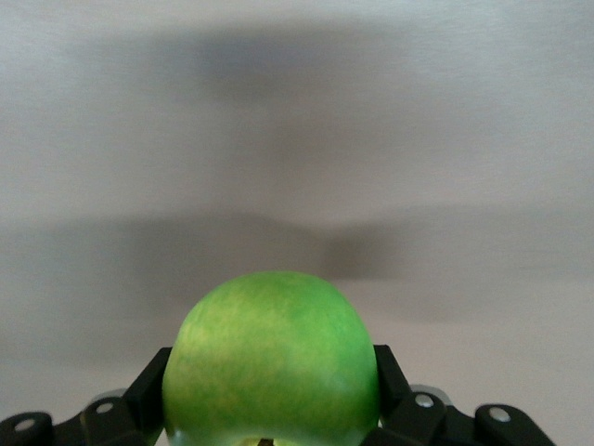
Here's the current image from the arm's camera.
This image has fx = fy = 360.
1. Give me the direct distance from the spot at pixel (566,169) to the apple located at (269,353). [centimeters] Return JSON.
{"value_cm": 16.7}
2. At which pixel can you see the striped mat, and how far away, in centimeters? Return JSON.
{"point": null, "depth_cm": null}
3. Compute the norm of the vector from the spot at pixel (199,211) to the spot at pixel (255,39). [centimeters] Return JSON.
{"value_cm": 9.8}
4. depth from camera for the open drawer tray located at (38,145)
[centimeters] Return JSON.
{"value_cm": null}
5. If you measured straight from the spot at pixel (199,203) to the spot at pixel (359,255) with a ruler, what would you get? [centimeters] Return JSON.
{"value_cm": 9.8}
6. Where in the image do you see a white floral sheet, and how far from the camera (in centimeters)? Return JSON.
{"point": null, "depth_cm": null}
